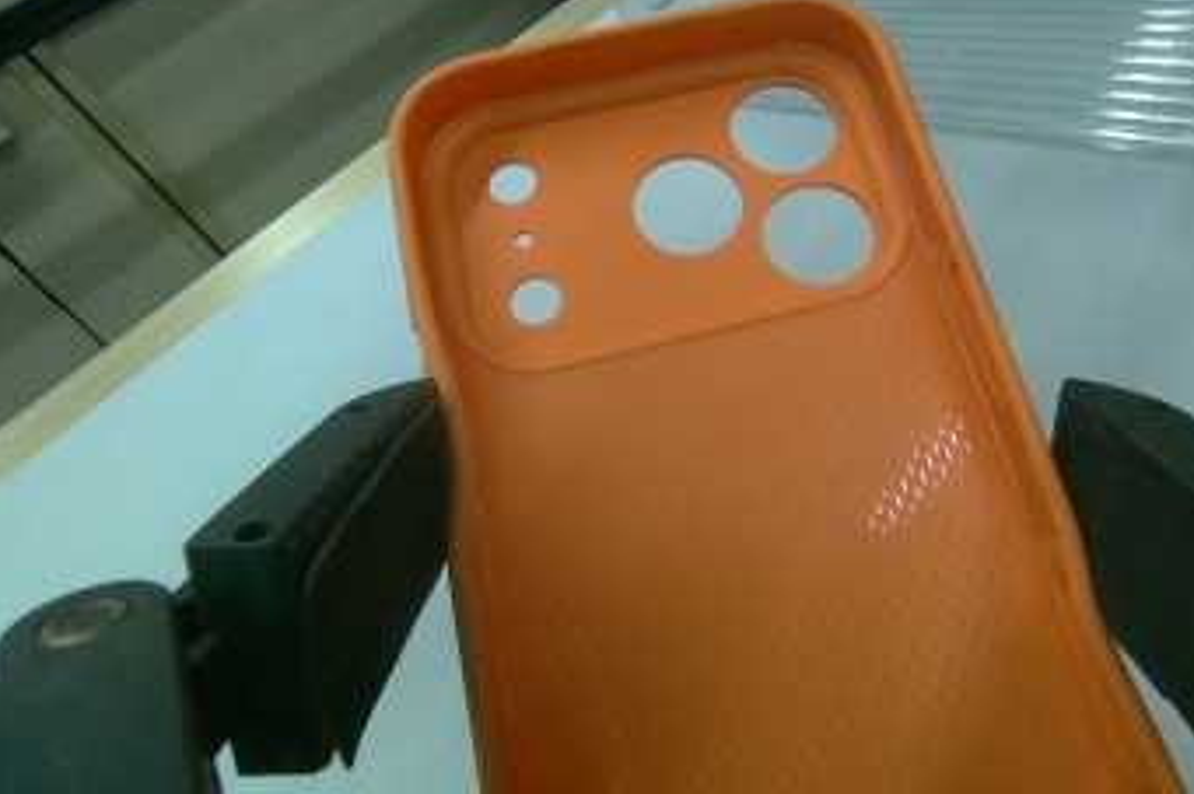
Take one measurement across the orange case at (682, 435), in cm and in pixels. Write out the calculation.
Real size ≈ 6.6 cm
Opposite edges: (456, 469), (1020, 385)
Apparent size = √((1020 - 456)² + (469 - 385)²) = 570 px
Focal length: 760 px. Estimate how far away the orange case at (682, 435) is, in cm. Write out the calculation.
Distance = focal length × real size / apparent size = 760 × 6.6 / 570 = 8.8 cm
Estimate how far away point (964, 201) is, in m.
0.237
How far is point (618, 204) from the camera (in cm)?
10.4
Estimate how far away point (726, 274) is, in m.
0.101
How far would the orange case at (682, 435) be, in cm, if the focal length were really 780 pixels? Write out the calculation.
Distance = focal length × real size / apparent size = 780 × 6.6 / 570 = 9.0 cm
